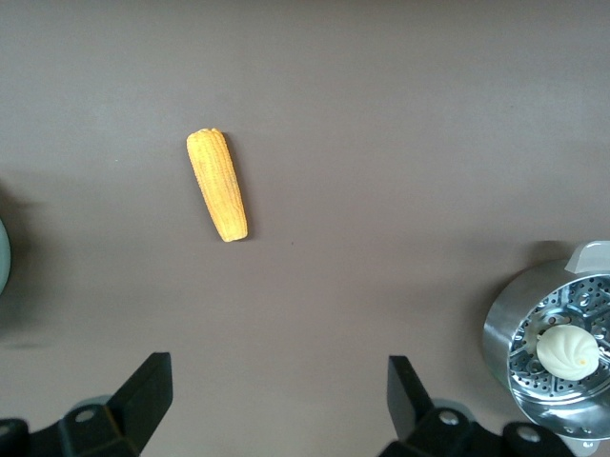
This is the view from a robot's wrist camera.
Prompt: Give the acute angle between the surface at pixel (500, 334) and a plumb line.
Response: 1°

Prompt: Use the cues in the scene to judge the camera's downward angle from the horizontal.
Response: 80°

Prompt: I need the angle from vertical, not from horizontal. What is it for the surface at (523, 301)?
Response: 1°

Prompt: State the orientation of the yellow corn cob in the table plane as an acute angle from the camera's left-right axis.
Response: 75°

